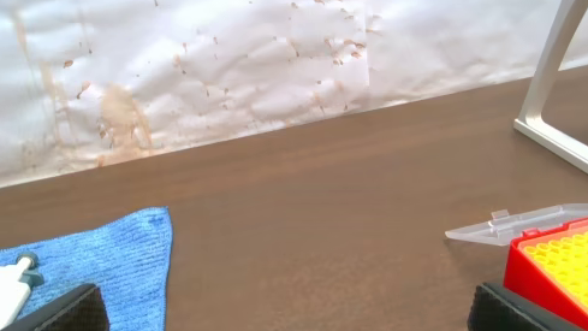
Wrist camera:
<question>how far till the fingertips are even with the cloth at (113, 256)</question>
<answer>Something like 9.0 inches.</answer>
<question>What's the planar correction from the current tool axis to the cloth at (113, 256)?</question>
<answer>The gripper should go 7.2 inches to the left and 7.4 inches down.</answer>
